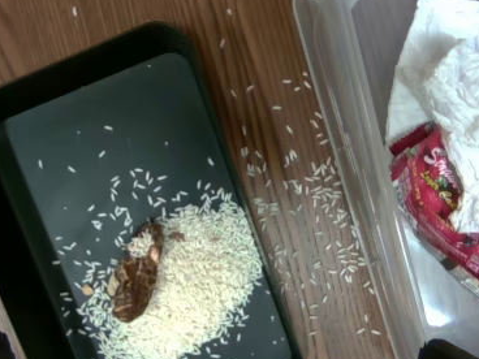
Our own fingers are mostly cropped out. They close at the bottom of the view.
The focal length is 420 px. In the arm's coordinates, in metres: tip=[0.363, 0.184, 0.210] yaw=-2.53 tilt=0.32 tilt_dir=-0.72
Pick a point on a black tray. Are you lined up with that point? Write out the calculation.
Black tray: at (128, 86)
Going straight down, the gripper lands at: (239, 212)
Offset right in the image ≈ -0.080 m
Offset up in the image ≈ 0.088 m
Image right, in the arm's axes = (cos(yaw), sin(yaw)) = (cos(-2.53), sin(-2.53)) = (-0.819, -0.574)
Image up, in the arm's axes = (-sin(yaw), cos(yaw)) = (0.574, -0.819)
Move = offset right × image right + offset up × image up = -0.080 × (-0.819, -0.574) + 0.088 × (0.574, -0.819) = (0.116, -0.026) m
Target = tip + move = (0.363, 0.184) + (0.116, -0.026) = (0.479, 0.158) m
Length of the move = √(0.116² + (-0.026)²) = 0.119 m
Lined up (within 0.02 m)? 0.119 ≥ 0.02, so no
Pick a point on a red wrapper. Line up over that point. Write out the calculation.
Red wrapper: at (426, 178)
Going straight down, the gripper lands at: (239, 212)
Offset right in the image ≈ 0.120 m
Offset up in the image ≈ 0.027 m
Image right, in the arm's axes = (cos(yaw), sin(yaw)) = (cos(-2.53), sin(-2.53)) = (-0.819, -0.574)
Image up, in the arm's axes = (-sin(yaw), cos(yaw)) = (0.574, -0.819)
Move = offset right × image right + offset up × image up = 0.120 × (-0.819, -0.574) + 0.027 × (0.574, -0.819) = (-0.083, -0.091) m
Target = tip + move = (0.363, 0.184) + (-0.083, -0.091) = (0.280, 0.093) m
Length of the move = √((-0.083)² + (-0.091)²) = 0.123 m
Already lined up (within 0.02 m)? 0.123 ≥ 0.02, so no
